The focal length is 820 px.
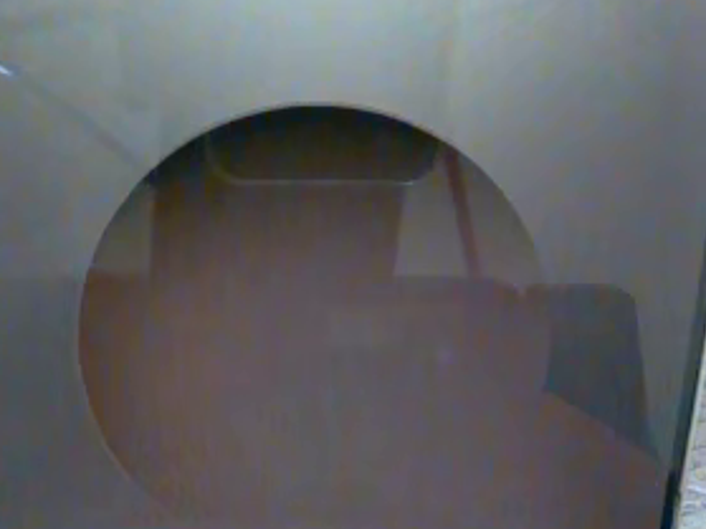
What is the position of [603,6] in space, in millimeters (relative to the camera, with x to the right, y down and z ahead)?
(24, -25, 83)

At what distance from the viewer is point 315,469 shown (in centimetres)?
9.0

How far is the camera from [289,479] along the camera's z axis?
9.0cm

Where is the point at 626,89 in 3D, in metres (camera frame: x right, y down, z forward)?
(0.027, -0.017, 0.085)

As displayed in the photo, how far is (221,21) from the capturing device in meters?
0.078

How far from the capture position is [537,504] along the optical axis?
0.309 feet

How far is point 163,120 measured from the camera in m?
0.080

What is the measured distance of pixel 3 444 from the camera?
0.085 meters

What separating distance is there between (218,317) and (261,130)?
0.020 metres

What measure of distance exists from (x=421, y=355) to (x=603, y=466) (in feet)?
0.085

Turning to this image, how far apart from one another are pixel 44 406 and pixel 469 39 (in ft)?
0.188

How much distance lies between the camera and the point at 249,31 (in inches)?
3.11

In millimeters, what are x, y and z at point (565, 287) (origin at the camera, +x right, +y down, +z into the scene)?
(22, 3, 89)

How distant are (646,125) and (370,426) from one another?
0.042 metres

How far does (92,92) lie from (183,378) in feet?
0.099

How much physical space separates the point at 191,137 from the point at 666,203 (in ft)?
0.163

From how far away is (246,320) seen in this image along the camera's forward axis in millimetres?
85

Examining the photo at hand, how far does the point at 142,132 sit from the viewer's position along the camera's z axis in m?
0.080
